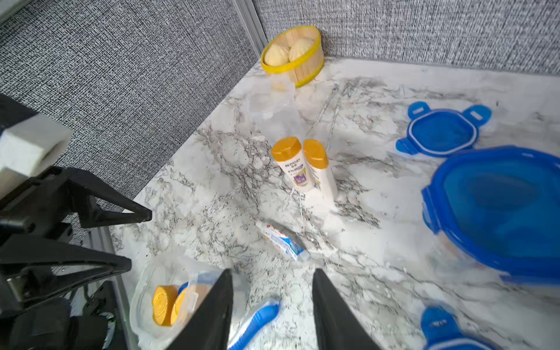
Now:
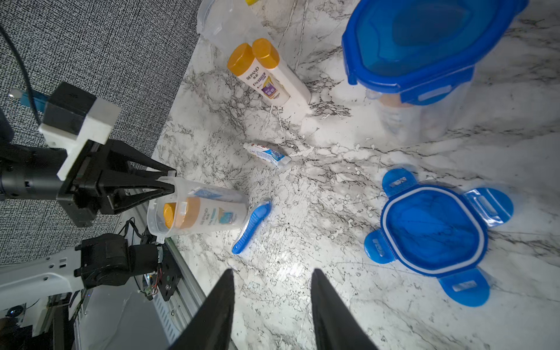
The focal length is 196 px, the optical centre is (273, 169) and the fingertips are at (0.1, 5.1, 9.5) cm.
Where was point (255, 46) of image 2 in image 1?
[307, 145]
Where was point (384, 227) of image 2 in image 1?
out of view
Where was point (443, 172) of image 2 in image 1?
[486, 325]
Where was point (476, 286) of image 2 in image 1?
out of view
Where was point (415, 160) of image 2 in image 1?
[453, 301]
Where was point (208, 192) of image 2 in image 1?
[211, 275]
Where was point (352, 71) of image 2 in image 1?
[442, 221]
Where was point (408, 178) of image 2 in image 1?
[449, 322]
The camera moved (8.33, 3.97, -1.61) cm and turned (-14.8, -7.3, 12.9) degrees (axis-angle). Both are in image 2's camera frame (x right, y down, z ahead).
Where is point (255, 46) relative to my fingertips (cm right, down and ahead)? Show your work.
Match in image 1: (307, 145)
Lens distortion: small
Without the rotation = (307, 145) rotated by (14.8, 7.3, -12.9) degrees = (324, 78)
Parallax in x = 324 − 255 = 69 px
Pixels from centre = 324 − 273 = 51 px
Depth = (focal length × move right − pixels from centre × move ahead) / parallax = (196 × 8.33 − 51 × (-1.61)) / 69 = (1632.68 − (-82.11)) / 69 = 1714.79 / 69 = 24.9 cm
Right of the camera ≈ -2.2 cm
Down from the camera ≈ -14.7 cm
Offset = (right, down, depth) − fingertips = (-2.2, -14.7, 24.9) − (0.1, 5.1, 9.5) = (-2.3, -19.8, 15.4) cm
If I closed now, would that point be between the fingertips? no
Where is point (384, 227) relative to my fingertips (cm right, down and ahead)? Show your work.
Match in image 1: out of view, so can't triangulate
Depth ≈ 22.5 cm
Right of the camera ≈ 12.8 cm
Down from the camera ≈ 6.2 cm
Offset = (right, down, depth) − fingertips = (12.8, 6.2, 22.5) − (0.1, 5.1, 9.5) = (12.7, 1.1, 13.0) cm
If I closed now, would that point be between the fingertips? no
